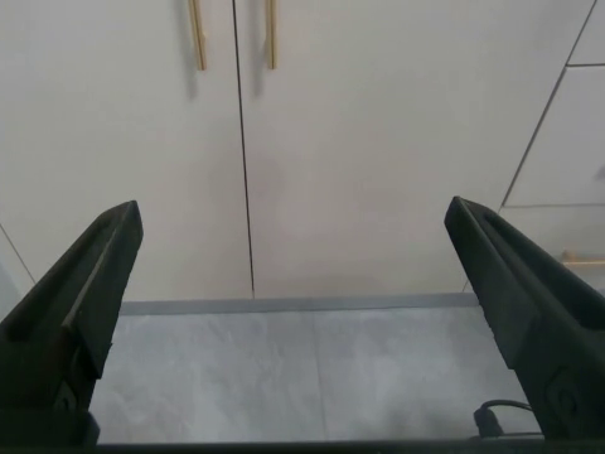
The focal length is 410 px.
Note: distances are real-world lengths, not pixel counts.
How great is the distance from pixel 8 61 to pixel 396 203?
50.1 cm

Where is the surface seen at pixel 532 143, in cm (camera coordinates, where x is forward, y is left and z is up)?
(53.5, -28.4, 10.4)

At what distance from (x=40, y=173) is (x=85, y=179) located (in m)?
0.056

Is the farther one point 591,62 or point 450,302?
point 450,302

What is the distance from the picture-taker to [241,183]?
54.3 cm

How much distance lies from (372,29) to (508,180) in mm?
285

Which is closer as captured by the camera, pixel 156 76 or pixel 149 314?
pixel 156 76

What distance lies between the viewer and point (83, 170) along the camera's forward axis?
514 mm

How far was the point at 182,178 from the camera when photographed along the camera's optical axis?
53.3cm

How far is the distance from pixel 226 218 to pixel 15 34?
1.060 feet

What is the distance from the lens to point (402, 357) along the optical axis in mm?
740

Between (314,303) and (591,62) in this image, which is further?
(314,303)

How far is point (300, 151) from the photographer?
0.518 m

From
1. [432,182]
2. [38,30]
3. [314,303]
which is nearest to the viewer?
[38,30]

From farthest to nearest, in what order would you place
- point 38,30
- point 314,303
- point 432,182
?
point 314,303
point 432,182
point 38,30

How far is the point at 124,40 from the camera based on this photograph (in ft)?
1.365

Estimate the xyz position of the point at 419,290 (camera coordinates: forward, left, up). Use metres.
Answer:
(0.737, -0.202, -0.112)

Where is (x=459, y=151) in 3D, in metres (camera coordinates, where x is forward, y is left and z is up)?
(0.535, -0.196, 0.094)

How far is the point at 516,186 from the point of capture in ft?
1.902

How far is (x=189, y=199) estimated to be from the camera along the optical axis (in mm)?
557

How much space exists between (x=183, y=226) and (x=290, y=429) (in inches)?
14.25

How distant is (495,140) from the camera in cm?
52.8

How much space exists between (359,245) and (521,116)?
0.266 metres
